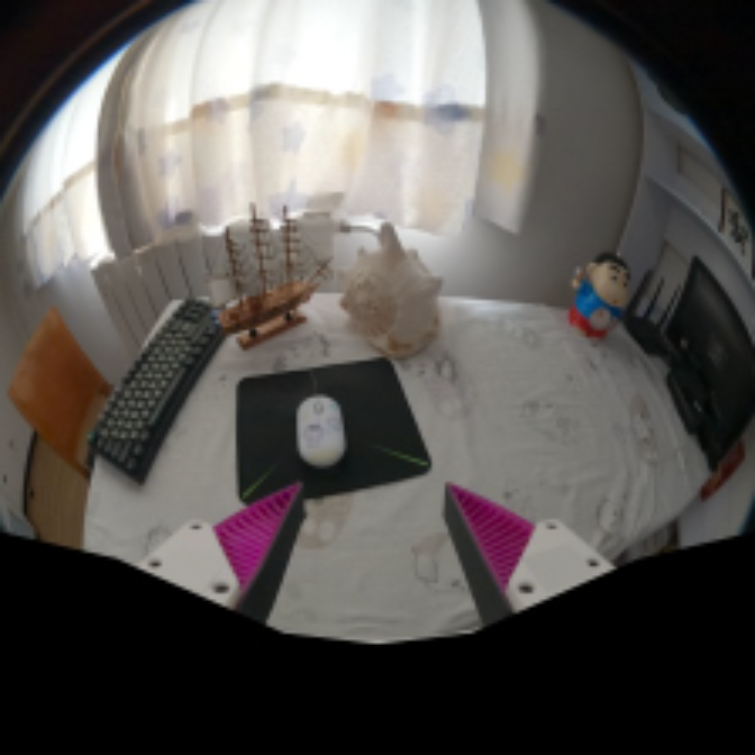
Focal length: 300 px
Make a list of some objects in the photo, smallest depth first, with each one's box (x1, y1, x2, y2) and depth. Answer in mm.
- black keyboard: [88, 300, 226, 482], 327 mm
- white computer mouse: [297, 394, 347, 469], 340 mm
- black mouse pad: [236, 357, 431, 502], 397 mm
- wooden model ship: [219, 206, 330, 347], 440 mm
- large conch shell: [340, 222, 442, 357], 450 mm
- cartoon boy figurine: [570, 253, 630, 340], 499 mm
- white radiator: [91, 219, 334, 357], 633 mm

